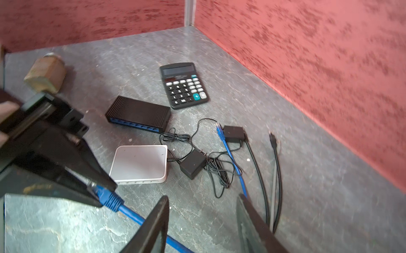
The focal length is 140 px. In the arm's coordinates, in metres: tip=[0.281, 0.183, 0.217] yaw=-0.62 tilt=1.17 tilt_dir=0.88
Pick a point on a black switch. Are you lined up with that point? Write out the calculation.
Black switch: pixel (138, 113)
Spot straight below the gripper: (182, 232)
Error right in the image ≈ -0.124 m
Error up in the image ≈ 0.221 m
Image right, in the arm's axes = (cos(yaw), sin(yaw)) = (cos(-0.62), sin(-0.62)) = (0.814, -0.581)
Image up, in the arm's axes = (-sin(yaw), cos(yaw)) = (0.581, 0.814)
Move = error right · image right + error up · image up = -0.124 · (0.814, -0.581) + 0.221 · (0.581, 0.814) = (0.027, 0.252) m
Goal = tip + move = (0.281, 0.183) + (0.027, 0.252) = (0.308, 0.435) m
Distance to move = √(0.027² + 0.252²) = 0.253 m
Lined up (within 0.02 m)? 0.253 ≥ 0.02, so no
